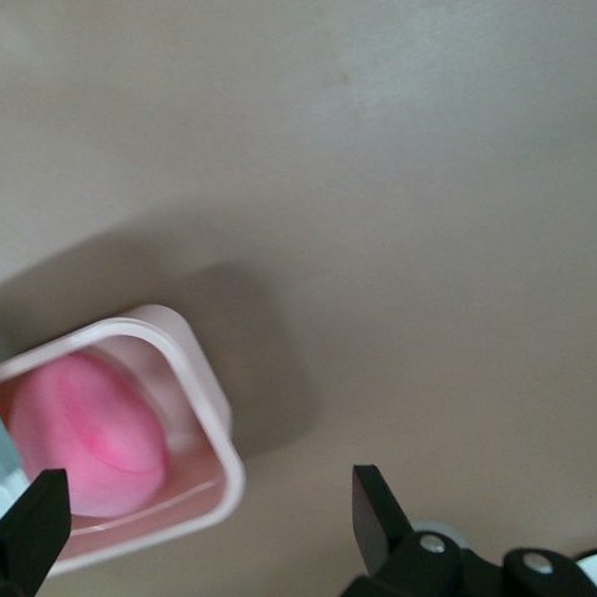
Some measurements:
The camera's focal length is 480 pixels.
Prompt: Align with the hot-pink plush toy: left or right?
Response: left

Prompt: How far does the arm still need to advance before the fingertips are even with the hot-pink plush toy in centimetres? A rough figure will do. Say it as you would aloud.
Response: thirty-one centimetres

